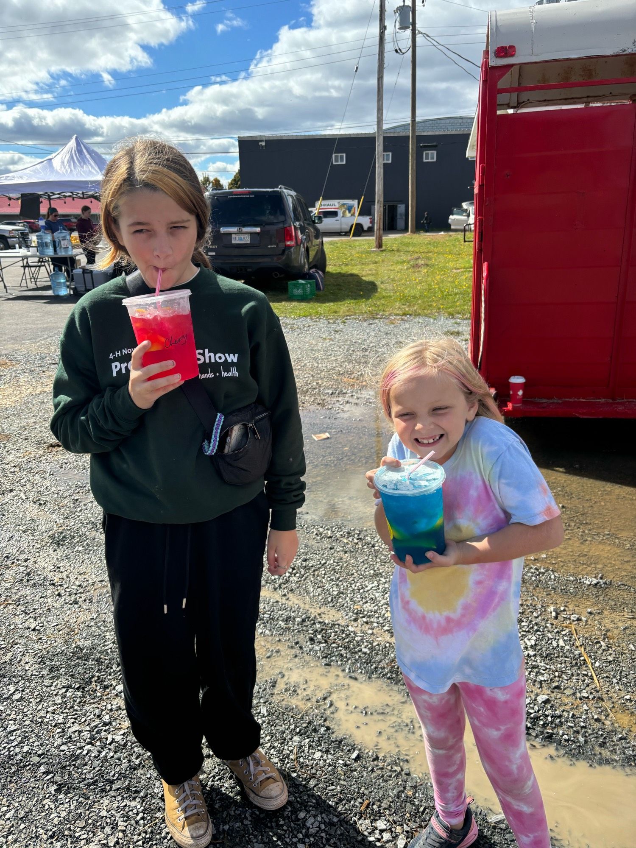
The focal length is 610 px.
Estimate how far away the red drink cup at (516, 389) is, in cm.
432.0
